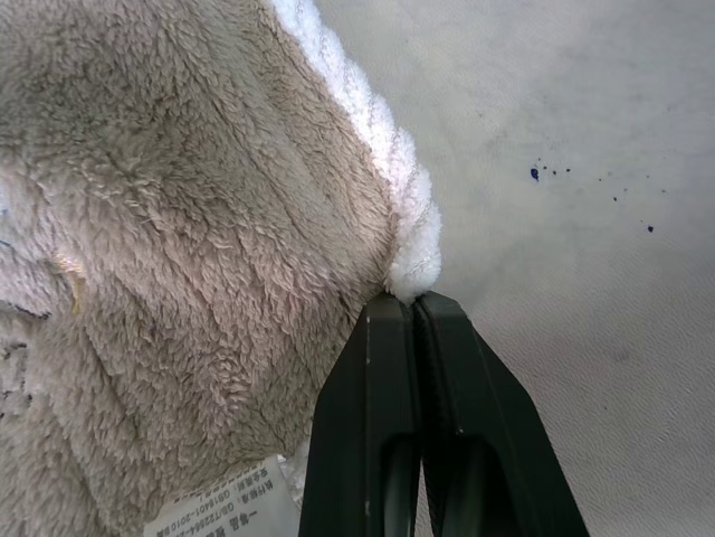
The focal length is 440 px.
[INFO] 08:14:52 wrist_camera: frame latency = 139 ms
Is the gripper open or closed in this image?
The gripper is nearly closed, with only a narrow gap between its jaws.
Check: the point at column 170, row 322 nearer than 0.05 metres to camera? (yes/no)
No.
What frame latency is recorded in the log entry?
The recorded frame latency is 139 ms.
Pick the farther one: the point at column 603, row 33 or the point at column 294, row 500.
The point at column 603, row 33.
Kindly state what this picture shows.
The picture shows a black gripper at the white border of a plush greyish-brown cloth on a pale surface.
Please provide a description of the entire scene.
A fluffy, greyish-brown cloth with a white border lies on a pale, off-white surface, with a printed white label visible near the bottom. The black jaws of a gripper extend from the bottom of the view and meet the cloth at its white border. A few small dark blue spots mark the pale surface to the right.
